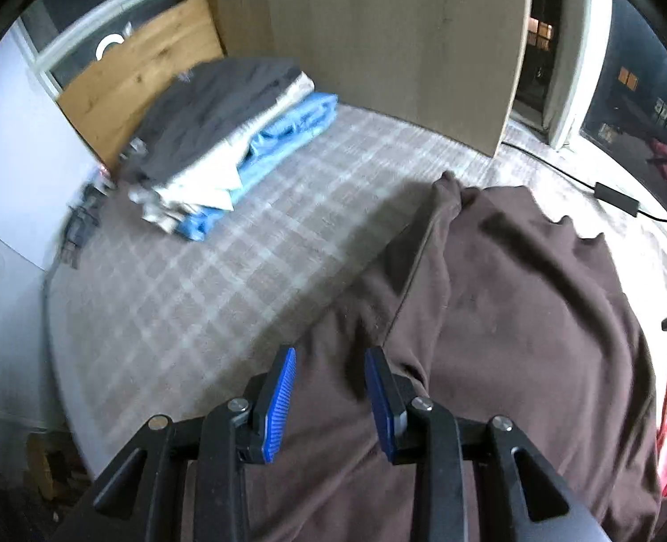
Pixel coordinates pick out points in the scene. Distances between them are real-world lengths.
(1) How far off is the spot at pixel (195,251) from the spot at pixel (516,240)? Don't use digits.
Solution: Thirty-three centimetres
(2) Work out how far the spot at pixel (177,391) is from the spot at pixel (176,90). Don't use digits.
Solution: Forty-five centimetres
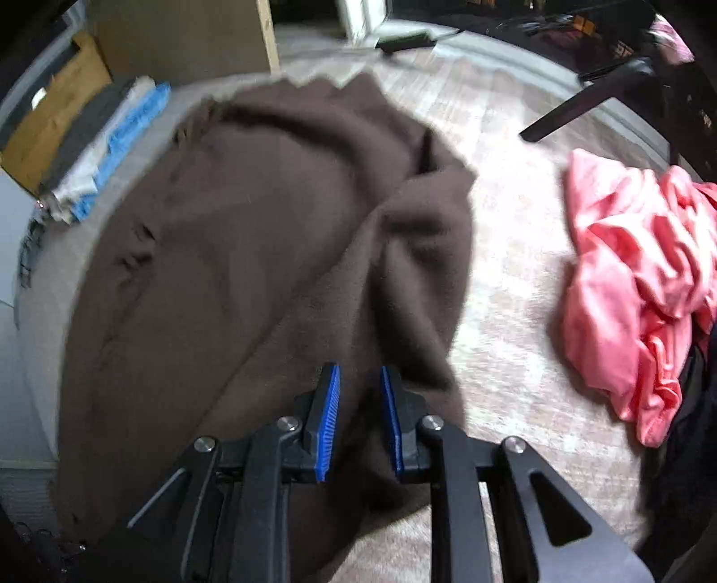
(3) How far off is the spot at pixel (475,288) from the spot at pixel (294,334)? Don't use digits.
Solution: Eleven centimetres
(4) Work out how far the spot at pixel (566,267) is from the spot at pixel (226,301). Don't use digits.
Solution: Twenty-three centimetres
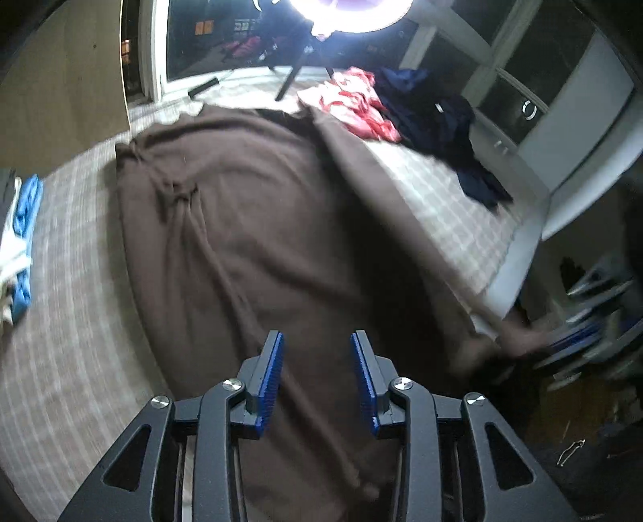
(5) How far off is the spot at pixel (319,349) from the spot at pixel (509,203)? Don't use digits.
Solution: Sixty-five centimetres
(6) Work out how far the spot at pixel (131,223) is from the spot at pixel (296,294). Don't use digits.
Solution: Twenty centimetres
